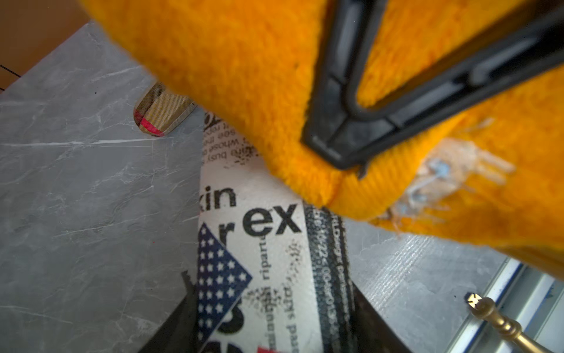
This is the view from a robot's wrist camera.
[request] Give the pixel coordinates of an orange cloth. It may not be in the frame, in which case answer "skip".
[reply] (244, 61)
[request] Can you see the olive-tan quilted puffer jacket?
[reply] Nope
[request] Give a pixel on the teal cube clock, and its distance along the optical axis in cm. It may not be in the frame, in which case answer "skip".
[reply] skip
